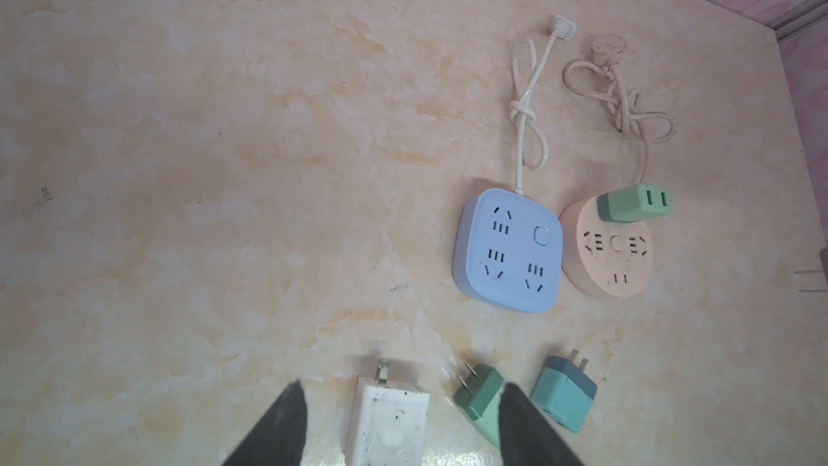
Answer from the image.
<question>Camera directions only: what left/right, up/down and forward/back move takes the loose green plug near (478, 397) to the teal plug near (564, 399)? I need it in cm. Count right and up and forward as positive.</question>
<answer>8.1, -1.3, 2.1</answer>
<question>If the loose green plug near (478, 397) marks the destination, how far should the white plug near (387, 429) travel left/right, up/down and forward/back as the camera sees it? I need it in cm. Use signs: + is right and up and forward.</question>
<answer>7.3, 0.7, 3.0</answer>
